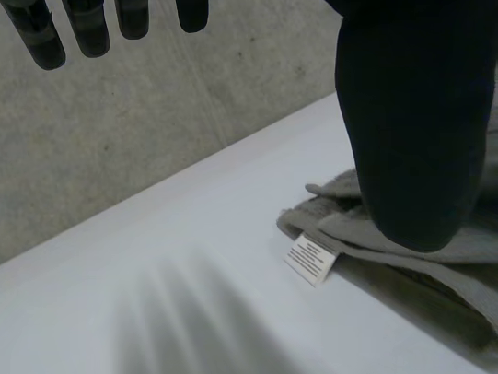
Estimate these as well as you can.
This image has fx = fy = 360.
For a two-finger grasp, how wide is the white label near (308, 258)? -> Roughly 2.4 cm
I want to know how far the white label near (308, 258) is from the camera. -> Roughly 25.8 cm
